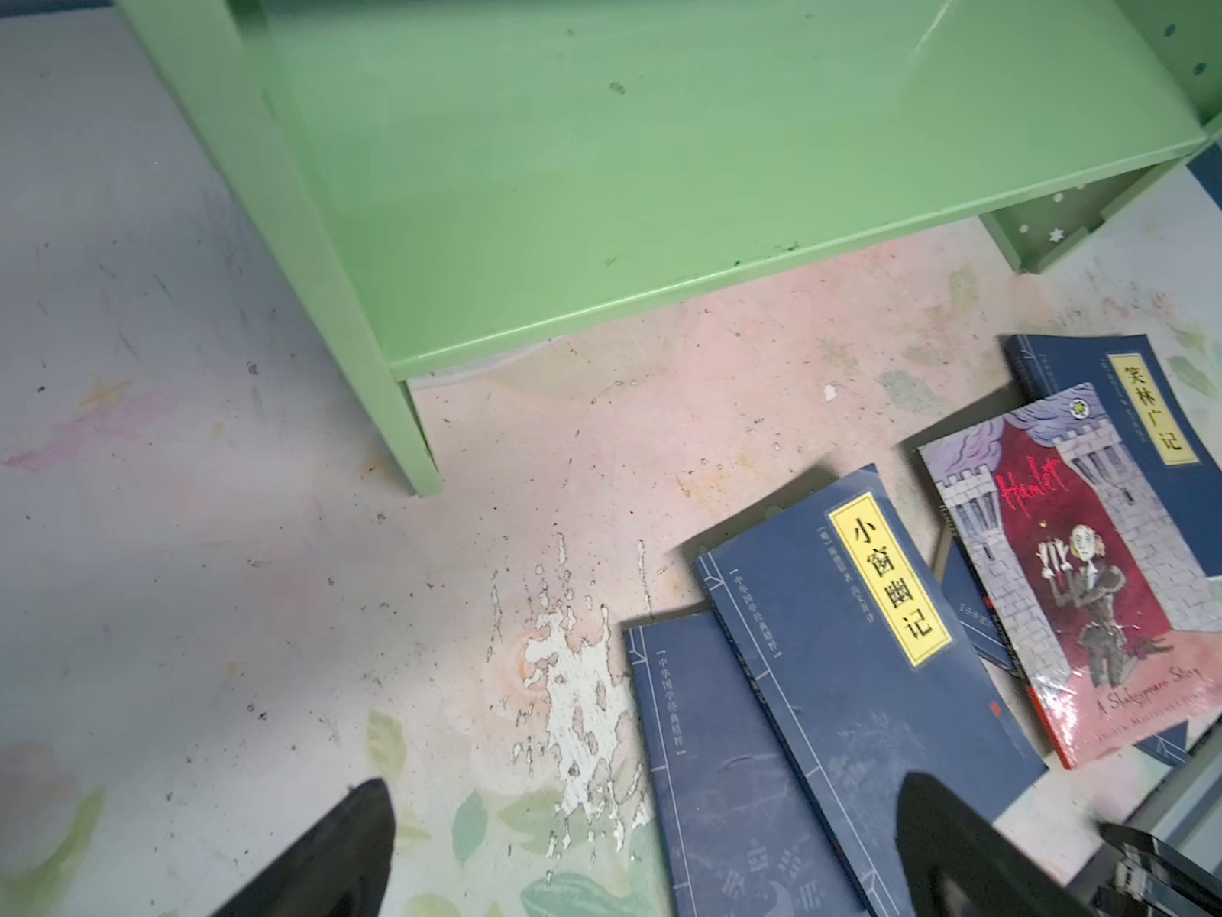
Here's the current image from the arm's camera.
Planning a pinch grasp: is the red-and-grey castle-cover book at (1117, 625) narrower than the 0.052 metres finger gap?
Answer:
Nope
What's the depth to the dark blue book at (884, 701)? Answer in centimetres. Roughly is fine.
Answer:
Close to 28 centimetres.
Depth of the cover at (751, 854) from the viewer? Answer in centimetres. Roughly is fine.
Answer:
Estimated at 25 centimetres.
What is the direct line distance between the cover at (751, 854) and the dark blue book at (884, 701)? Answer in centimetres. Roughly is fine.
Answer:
approx 10 centimetres
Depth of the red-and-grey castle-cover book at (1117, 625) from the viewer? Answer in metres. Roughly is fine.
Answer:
Depth: 0.32 metres.
